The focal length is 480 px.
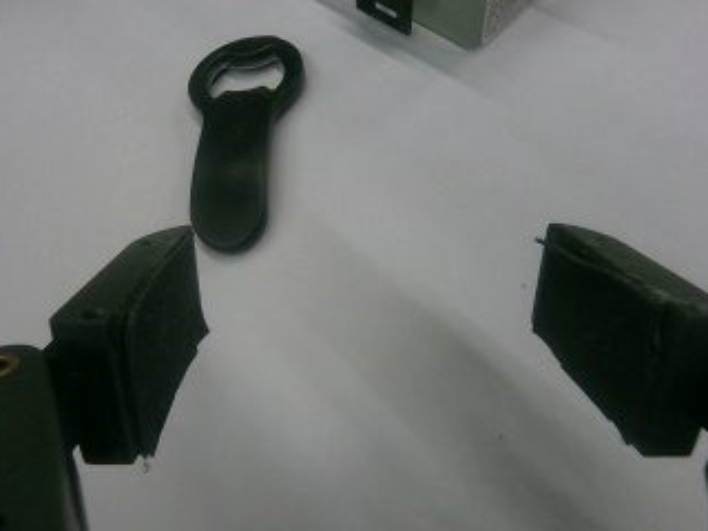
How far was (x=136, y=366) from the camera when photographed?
6.9cm

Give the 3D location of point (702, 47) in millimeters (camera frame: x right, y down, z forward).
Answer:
(120, -75, 170)

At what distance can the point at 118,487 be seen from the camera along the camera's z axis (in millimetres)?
130

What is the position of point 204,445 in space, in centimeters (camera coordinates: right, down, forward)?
(-4.2, 5.0, 13.3)

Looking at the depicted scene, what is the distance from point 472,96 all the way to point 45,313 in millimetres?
167

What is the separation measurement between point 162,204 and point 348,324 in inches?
3.28

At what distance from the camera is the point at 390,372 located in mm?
135

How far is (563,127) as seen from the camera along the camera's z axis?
0.16m

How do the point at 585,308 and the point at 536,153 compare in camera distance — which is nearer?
the point at 585,308

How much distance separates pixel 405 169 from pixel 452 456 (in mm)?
92

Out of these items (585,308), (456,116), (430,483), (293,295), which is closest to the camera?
(585,308)

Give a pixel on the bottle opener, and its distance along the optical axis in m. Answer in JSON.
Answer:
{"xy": [233, 144], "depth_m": 0.169}

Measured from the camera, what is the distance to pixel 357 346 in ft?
0.46

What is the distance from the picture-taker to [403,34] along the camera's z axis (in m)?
0.19

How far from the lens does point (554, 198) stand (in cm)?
15.2

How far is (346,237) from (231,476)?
0.08 metres

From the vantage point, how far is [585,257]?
85 millimetres

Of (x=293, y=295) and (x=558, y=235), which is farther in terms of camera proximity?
(x=293, y=295)
